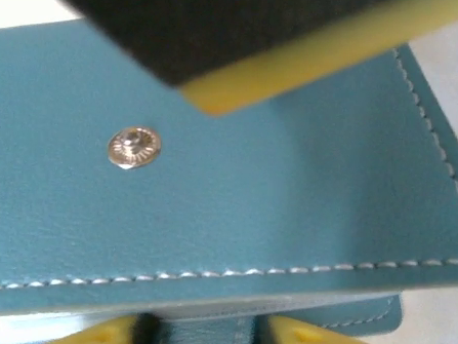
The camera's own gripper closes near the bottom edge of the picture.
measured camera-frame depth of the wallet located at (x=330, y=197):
6.2 cm
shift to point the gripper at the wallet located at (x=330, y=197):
right by 1.9 cm, then up by 4.3 cm
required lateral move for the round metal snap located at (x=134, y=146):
left
